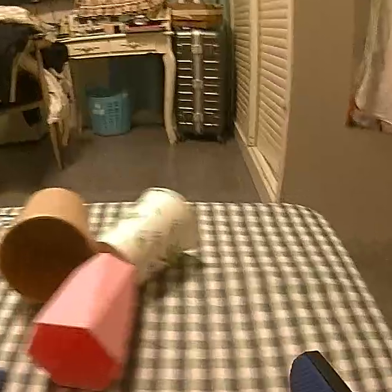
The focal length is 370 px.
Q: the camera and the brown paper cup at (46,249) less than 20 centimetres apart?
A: No.
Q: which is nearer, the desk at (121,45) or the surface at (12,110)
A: surface at (12,110)
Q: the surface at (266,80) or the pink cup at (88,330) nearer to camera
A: pink cup at (88,330)
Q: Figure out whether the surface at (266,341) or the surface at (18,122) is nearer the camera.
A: surface at (266,341)
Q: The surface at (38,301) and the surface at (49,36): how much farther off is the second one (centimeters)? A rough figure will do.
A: 139
